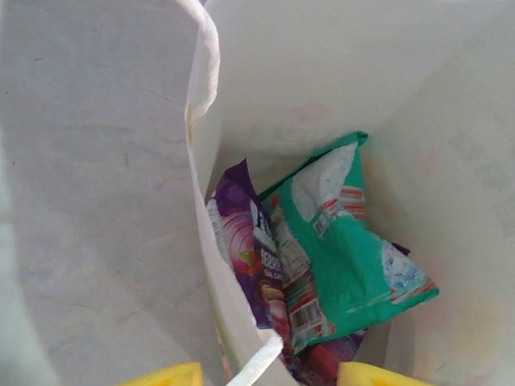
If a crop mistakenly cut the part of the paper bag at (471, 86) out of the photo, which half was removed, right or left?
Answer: right
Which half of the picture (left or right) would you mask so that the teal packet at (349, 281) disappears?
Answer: right
